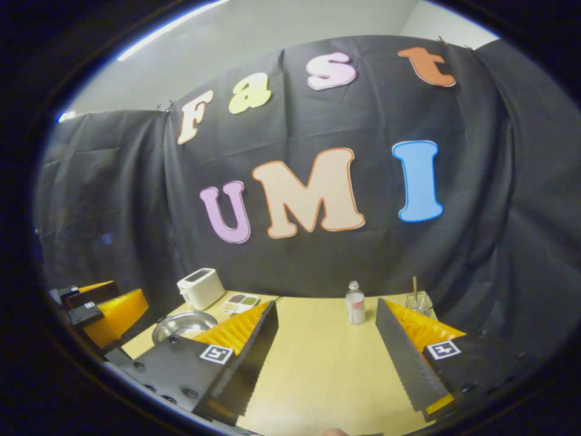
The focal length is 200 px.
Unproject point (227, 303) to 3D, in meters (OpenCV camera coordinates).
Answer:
(-0.298, 0.422, 0.758)

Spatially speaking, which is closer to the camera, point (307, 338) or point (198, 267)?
point (307, 338)

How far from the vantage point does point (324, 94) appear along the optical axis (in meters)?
0.568

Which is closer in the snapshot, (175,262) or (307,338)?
(307,338)

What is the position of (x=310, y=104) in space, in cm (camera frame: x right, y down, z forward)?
(5.1, -47.1, 59.7)

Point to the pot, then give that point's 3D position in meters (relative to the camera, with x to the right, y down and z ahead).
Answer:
(183, 326), at (-0.421, 0.436, 0.532)

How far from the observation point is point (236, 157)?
2.497 feet

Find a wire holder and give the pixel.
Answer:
[420,303]

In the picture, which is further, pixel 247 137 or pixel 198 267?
pixel 198 267

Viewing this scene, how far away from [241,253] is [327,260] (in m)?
0.396

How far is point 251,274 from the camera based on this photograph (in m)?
0.866

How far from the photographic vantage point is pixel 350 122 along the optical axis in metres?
0.567

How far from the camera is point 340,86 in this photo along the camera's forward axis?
1.772ft

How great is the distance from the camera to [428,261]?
558mm

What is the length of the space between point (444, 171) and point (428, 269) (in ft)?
1.353

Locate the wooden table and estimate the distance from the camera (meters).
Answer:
(324,351), 0.429 meters

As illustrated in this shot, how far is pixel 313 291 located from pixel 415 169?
0.669 metres

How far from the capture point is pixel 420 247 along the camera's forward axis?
1.864 feet

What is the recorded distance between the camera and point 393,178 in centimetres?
55.9

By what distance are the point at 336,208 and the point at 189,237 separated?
0.797 metres

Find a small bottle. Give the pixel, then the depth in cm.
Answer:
(354, 303), 51.3 cm
